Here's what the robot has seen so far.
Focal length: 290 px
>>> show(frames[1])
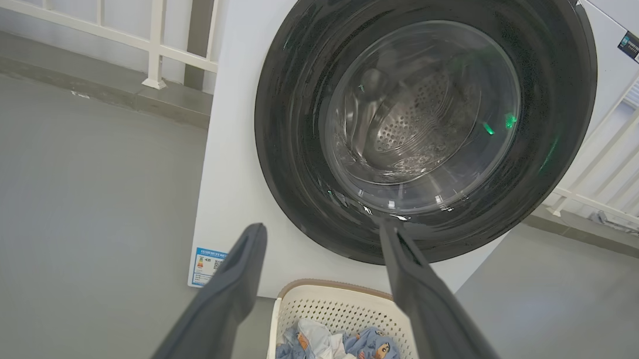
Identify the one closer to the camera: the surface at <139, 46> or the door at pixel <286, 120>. The door at pixel <286, 120> is closer to the camera.
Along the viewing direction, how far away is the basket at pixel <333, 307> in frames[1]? It's roughly 0.568m from the lens.
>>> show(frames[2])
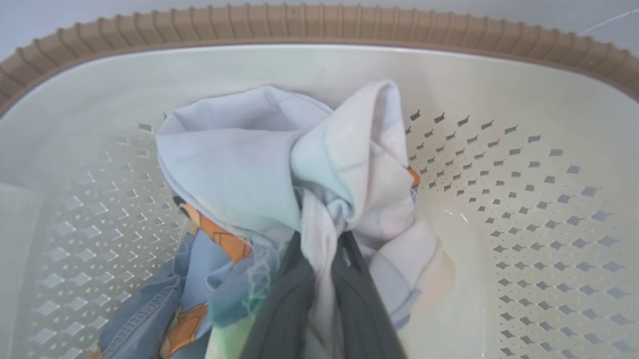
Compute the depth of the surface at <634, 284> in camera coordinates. I'd say 0.112m.
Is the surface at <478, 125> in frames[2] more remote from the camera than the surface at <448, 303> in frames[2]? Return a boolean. false
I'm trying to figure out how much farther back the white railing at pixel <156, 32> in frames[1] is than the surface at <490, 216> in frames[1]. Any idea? The white railing at pixel <156, 32> in frames[1] sits 0.582m further back.
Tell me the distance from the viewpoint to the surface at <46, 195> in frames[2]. It's about 0.123m away.
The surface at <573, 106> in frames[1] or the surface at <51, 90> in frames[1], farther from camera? The surface at <51, 90> in frames[1] is farther.
